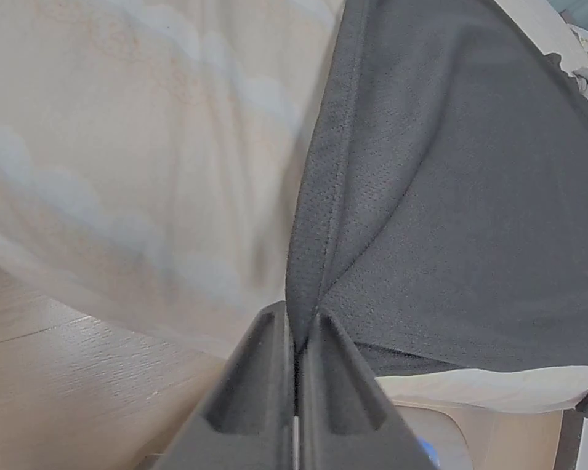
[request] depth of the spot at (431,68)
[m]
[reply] 0.175 meters
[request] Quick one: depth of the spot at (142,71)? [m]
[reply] 0.098 meters
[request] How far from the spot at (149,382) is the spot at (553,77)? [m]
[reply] 0.689 meters
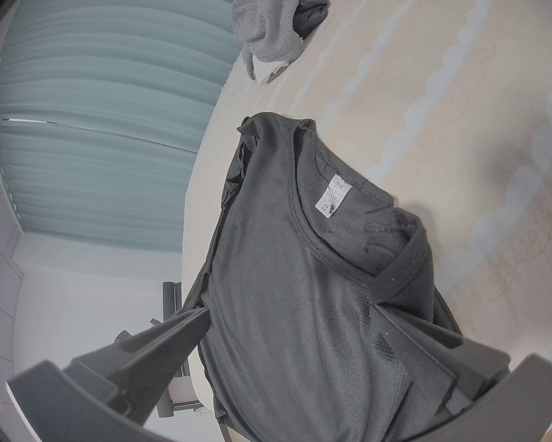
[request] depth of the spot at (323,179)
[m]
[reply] 0.142 meters
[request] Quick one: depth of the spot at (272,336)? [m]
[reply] 0.172 meters
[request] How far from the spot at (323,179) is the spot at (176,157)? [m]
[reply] 1.683 meters
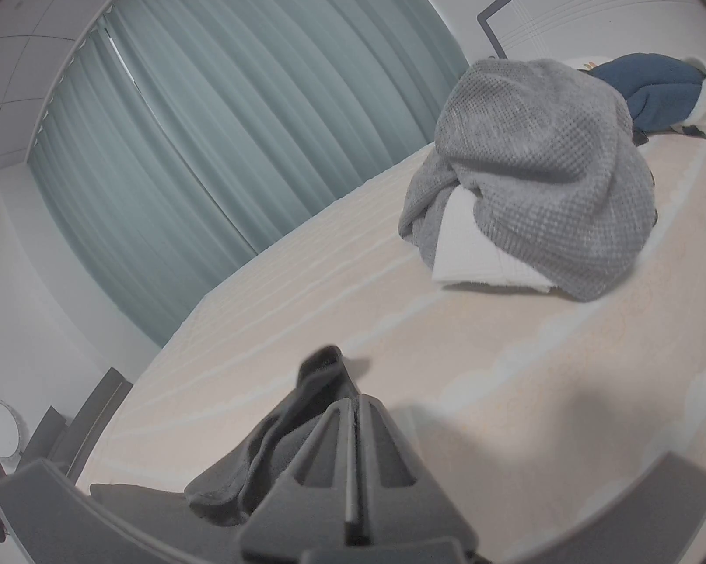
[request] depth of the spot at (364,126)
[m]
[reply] 1.070 meters
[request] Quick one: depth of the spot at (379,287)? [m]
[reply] 0.214 meters
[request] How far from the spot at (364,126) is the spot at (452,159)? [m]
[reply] 1.172 meters
